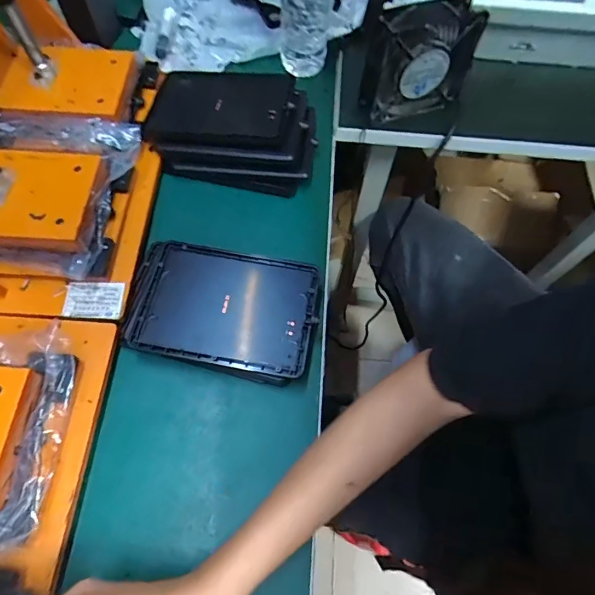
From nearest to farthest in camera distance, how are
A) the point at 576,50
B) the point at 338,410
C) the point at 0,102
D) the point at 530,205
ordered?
the point at 0,102, the point at 576,50, the point at 338,410, the point at 530,205

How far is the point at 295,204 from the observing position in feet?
1.655

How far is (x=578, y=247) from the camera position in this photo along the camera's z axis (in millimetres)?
782

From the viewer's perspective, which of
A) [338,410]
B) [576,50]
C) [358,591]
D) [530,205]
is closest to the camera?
[576,50]

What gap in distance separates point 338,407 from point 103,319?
54.1 cm

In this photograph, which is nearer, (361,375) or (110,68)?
(110,68)

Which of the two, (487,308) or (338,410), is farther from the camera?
(338,410)

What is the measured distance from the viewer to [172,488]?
0.358 metres

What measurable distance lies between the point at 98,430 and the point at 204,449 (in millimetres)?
93

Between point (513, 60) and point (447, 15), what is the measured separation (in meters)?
0.150

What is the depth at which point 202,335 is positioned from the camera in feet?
1.289

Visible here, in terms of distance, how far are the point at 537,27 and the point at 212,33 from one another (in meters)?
0.415

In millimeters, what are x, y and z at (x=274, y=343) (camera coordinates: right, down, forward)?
(-21, 43, 393)

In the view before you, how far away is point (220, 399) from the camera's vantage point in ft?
1.289

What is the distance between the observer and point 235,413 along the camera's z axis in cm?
38.6

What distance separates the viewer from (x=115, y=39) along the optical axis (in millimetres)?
598

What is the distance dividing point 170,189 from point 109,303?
0.179m

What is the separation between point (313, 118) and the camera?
0.511 meters

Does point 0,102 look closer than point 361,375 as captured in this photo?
Yes

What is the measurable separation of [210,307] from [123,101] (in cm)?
26.9

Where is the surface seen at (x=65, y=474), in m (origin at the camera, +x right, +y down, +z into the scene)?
(-0.191, 0.145, 0.344)

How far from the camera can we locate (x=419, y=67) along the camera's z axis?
1.503 ft

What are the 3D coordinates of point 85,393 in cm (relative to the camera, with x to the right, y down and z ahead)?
(-18.7, 8.4, 36.9)
